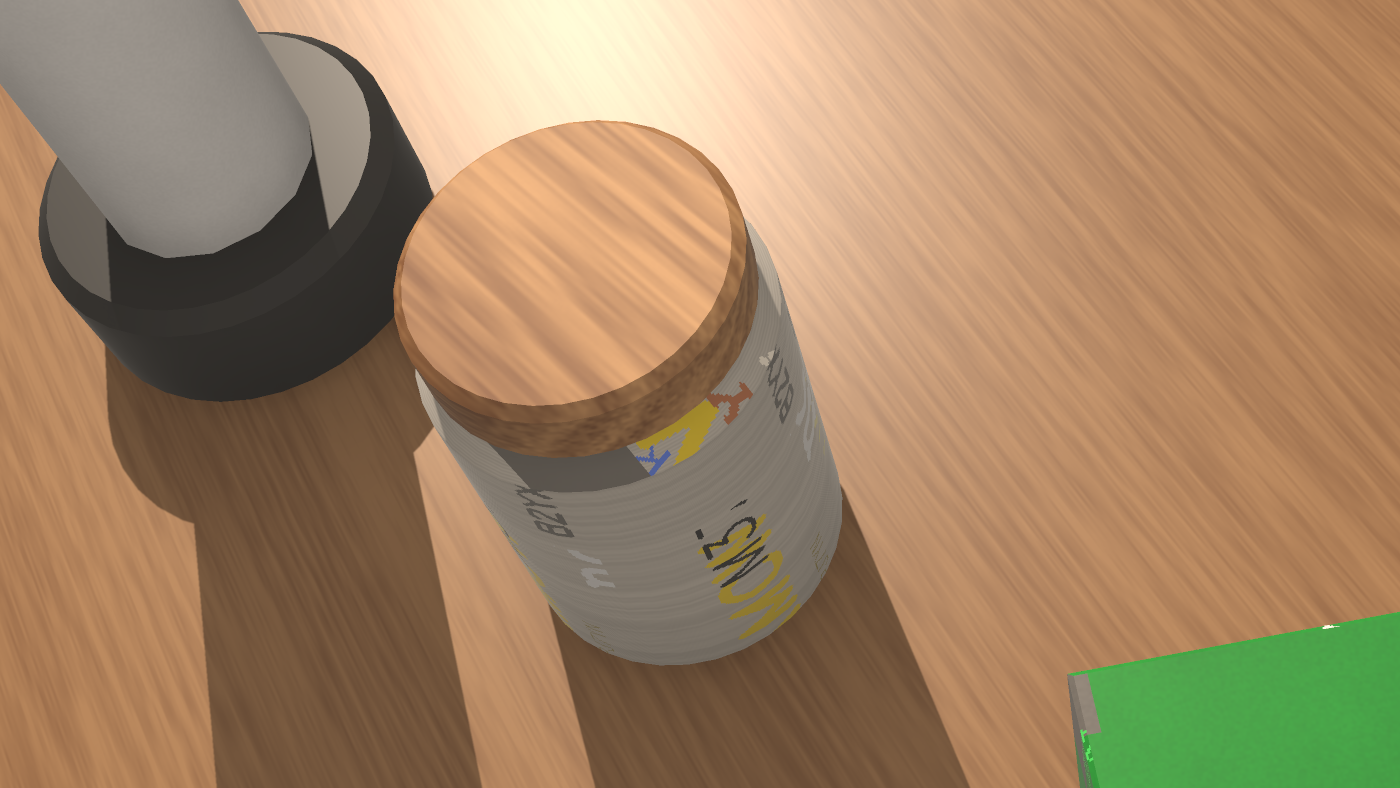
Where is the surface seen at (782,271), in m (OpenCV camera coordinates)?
(0.018, -0.027, 0.419)

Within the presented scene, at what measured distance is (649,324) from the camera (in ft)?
0.983

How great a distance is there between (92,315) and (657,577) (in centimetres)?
15.0

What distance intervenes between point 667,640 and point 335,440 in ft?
0.332

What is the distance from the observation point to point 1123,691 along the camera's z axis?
0.270 meters

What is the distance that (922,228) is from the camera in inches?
16.44

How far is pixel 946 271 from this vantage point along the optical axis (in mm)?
411

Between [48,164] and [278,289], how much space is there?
114mm

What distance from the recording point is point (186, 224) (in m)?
0.400

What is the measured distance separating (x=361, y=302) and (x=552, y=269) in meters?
0.120

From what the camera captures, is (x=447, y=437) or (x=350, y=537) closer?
(x=447, y=437)

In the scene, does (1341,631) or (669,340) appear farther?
(669,340)

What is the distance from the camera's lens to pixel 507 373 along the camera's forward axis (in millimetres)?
300

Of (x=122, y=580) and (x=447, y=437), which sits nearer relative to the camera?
(x=447, y=437)

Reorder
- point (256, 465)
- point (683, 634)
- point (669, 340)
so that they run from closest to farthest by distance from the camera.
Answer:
point (669, 340), point (683, 634), point (256, 465)

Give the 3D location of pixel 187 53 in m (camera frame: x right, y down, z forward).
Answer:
(-0.098, -0.065, 0.370)

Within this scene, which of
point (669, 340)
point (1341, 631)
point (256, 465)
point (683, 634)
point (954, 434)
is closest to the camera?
point (1341, 631)

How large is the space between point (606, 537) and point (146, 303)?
136mm

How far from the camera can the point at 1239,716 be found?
0.868 feet

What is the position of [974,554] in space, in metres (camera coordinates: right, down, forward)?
(0.053, 0.031, 0.376)

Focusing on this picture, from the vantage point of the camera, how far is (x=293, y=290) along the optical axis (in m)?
0.403

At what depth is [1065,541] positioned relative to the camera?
0.374 m
